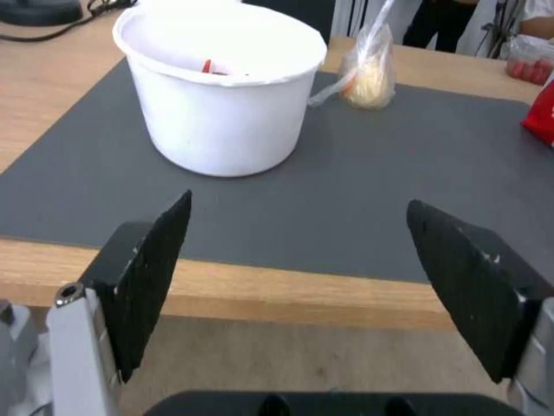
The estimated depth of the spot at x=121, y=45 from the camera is 245 millimetres.
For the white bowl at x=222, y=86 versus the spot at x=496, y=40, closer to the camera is the white bowl at x=222, y=86.
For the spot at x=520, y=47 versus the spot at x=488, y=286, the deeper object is the spot at x=520, y=47.
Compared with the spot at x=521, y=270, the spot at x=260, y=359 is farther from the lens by 912 millimetres.
